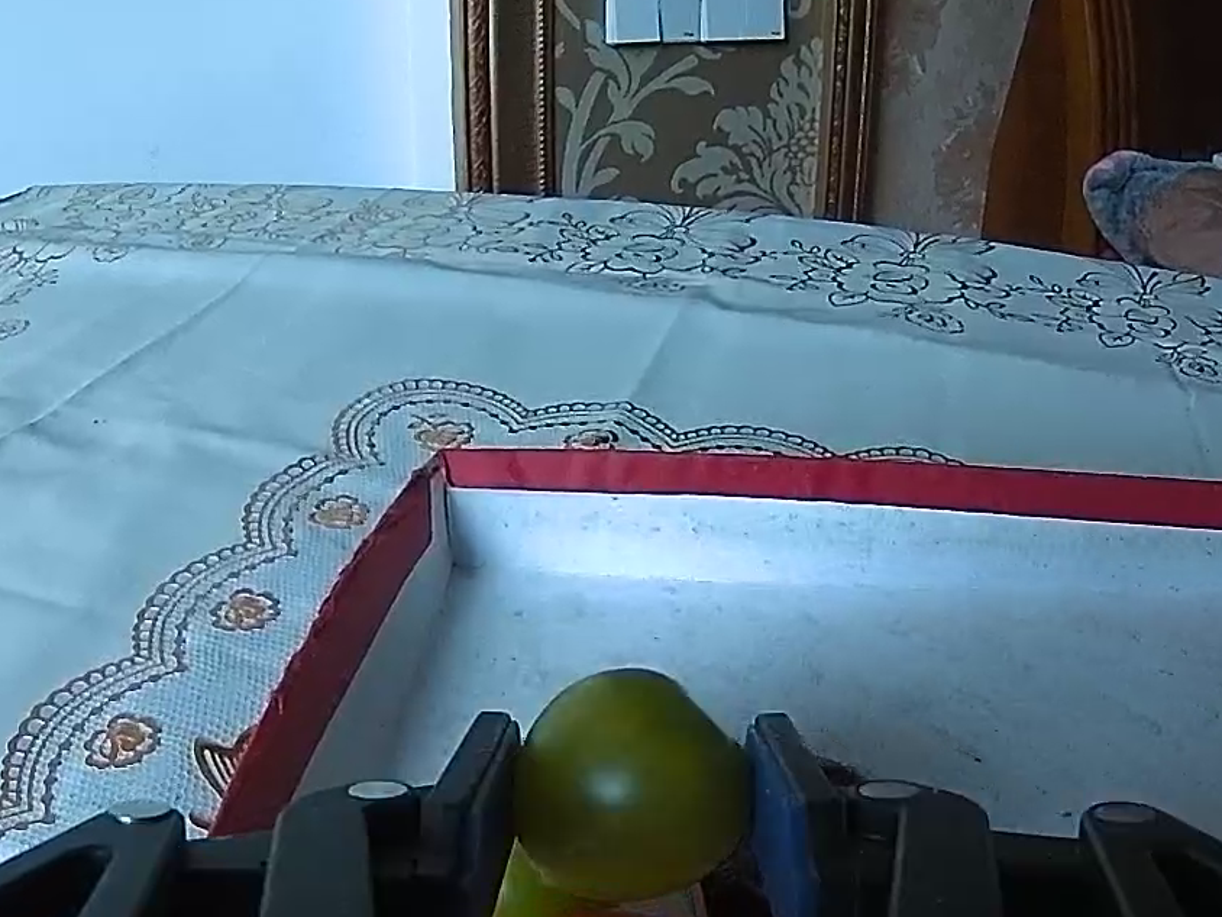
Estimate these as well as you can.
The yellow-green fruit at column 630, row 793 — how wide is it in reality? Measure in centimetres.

About 3.1 cm.

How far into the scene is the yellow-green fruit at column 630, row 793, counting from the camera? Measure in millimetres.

About 134 mm.

